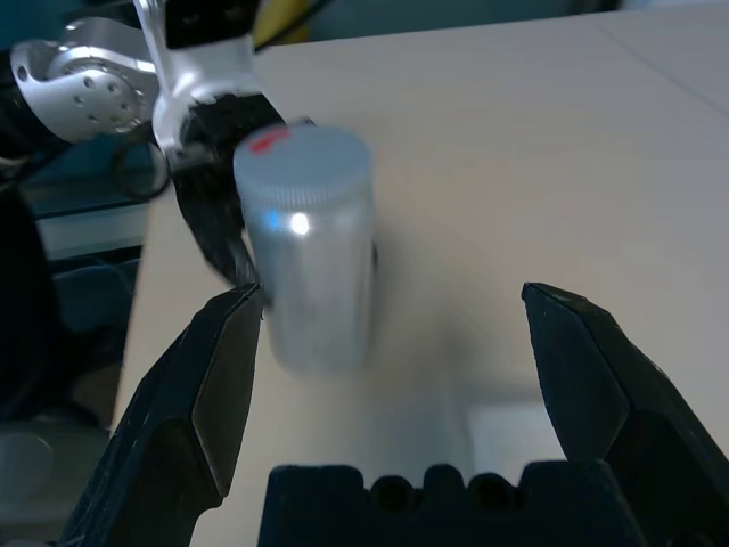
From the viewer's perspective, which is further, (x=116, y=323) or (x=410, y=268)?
(x=116, y=323)

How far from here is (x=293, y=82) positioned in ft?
1.849

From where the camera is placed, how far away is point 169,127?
23.7 centimetres

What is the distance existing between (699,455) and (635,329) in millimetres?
256

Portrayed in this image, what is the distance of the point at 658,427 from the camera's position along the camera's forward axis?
7.3cm

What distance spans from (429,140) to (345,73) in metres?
0.195

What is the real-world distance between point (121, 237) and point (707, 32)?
162.4 centimetres

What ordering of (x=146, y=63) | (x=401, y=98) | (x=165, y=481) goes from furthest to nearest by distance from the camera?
1. (x=401, y=98)
2. (x=146, y=63)
3. (x=165, y=481)

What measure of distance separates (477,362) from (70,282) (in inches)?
62.17

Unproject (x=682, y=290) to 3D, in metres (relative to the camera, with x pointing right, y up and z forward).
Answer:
(0.225, -0.011, 0.306)

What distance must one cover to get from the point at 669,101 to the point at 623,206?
20.7 cm

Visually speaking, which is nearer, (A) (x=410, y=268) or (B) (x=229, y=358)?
(B) (x=229, y=358)

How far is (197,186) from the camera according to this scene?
0.227m

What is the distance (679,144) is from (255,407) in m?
0.450

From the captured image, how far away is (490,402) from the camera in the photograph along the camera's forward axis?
26.1cm

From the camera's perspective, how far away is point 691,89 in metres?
0.494

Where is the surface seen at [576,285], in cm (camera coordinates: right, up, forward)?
(15.4, -0.8, 31.5)

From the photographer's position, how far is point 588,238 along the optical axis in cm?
34.5

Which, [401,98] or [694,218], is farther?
[401,98]

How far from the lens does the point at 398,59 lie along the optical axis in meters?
0.596

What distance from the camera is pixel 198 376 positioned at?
8.5 centimetres

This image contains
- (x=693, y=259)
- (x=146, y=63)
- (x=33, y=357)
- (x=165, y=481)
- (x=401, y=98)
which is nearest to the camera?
(x=165, y=481)

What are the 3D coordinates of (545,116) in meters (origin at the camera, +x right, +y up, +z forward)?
(0.198, 0.168, 0.472)
